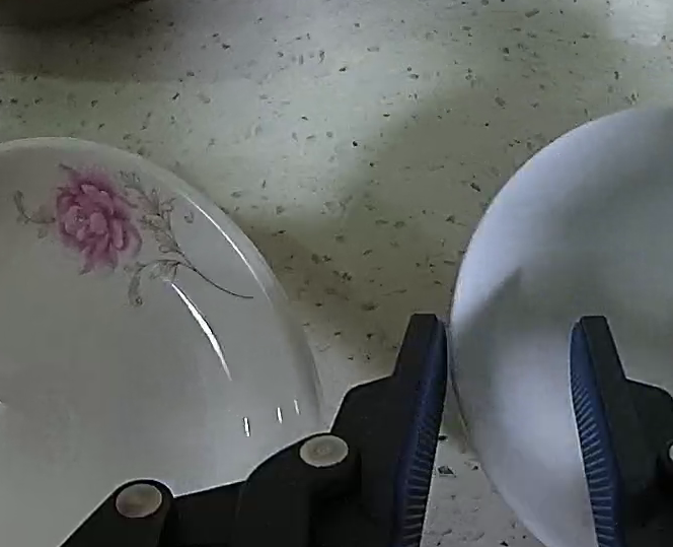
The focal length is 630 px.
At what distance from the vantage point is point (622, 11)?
0.680 ft

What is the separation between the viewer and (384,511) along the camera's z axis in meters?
0.076

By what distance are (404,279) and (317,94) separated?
66mm

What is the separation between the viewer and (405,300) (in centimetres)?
17.9

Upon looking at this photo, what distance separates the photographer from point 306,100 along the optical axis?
0.644 ft

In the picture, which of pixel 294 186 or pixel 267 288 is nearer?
pixel 267 288

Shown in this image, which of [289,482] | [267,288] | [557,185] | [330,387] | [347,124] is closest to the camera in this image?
[289,482]

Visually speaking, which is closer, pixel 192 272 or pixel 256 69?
pixel 192 272

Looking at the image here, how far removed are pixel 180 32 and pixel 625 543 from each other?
20.2 cm

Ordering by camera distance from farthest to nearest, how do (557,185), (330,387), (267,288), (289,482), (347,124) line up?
(347,124)
(330,387)
(267,288)
(557,185)
(289,482)

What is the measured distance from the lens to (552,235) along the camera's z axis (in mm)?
126

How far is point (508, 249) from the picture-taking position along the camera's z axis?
12.1 cm

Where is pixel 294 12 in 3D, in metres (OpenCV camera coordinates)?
(-0.018, -0.089, 0.206)

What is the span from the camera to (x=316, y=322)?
0.177 meters

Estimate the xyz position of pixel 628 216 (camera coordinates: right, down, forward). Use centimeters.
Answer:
(6.7, -1.2, 13.2)

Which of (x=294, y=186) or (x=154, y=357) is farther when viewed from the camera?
(x=294, y=186)

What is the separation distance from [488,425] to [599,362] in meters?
0.033

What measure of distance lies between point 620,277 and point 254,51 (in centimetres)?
13.8

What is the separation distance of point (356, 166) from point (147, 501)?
5.24 inches

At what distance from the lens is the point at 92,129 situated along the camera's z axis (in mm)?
195

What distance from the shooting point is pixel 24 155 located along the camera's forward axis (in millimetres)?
149

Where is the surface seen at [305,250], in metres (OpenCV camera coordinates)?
(-0.009, -0.007, 0.183)

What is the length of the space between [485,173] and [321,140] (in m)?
0.053
